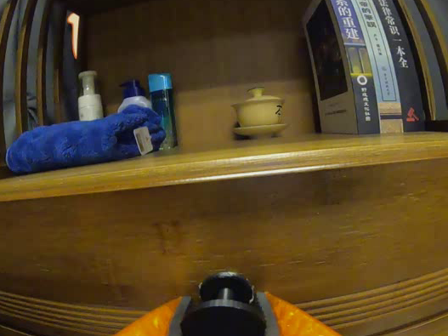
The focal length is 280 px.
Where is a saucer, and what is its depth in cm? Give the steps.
Location: (268, 129)
Opposite edges: (235, 133), (283, 129)
Apparent span = √((283 − 235)² + (133 − 129)²) = 48 px
Physical span ≈ 7.6 cm
Depth = focal length × physical span / apparent span = 280 × 7.6 / 48 = 44.3 cm
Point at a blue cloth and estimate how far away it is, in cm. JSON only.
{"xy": [82, 142], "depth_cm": 26.0}
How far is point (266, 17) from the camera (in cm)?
44.6
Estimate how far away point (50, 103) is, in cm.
38.2
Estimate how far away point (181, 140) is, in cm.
50.9
